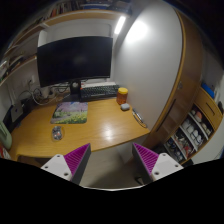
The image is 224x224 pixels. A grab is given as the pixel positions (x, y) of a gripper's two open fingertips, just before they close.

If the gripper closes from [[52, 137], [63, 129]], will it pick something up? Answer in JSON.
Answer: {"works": true}

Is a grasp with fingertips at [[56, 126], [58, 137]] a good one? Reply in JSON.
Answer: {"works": false, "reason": "finger_hits_object"}

